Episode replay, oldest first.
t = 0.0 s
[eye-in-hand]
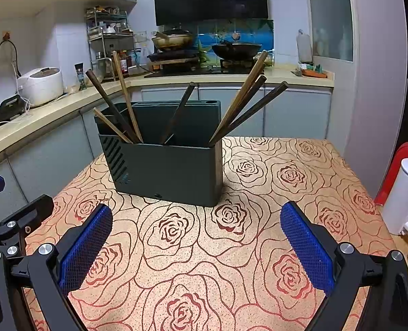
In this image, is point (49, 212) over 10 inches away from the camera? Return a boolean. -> false
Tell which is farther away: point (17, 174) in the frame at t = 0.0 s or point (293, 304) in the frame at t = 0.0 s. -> point (17, 174) in the frame at t = 0.0 s
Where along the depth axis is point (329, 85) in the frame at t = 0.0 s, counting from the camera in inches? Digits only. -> 35.5
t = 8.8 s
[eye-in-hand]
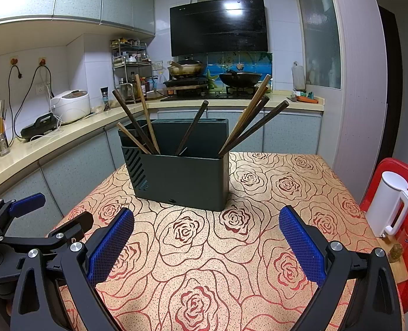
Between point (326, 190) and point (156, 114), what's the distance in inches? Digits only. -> 45.6
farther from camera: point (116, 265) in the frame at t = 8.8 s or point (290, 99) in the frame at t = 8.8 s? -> point (290, 99) in the frame at t = 8.8 s
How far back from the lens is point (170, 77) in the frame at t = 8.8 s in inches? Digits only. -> 61.1
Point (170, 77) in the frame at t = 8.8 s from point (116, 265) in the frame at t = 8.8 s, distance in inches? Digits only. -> 65.6
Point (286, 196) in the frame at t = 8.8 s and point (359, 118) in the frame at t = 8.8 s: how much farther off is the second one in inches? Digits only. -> 10.3
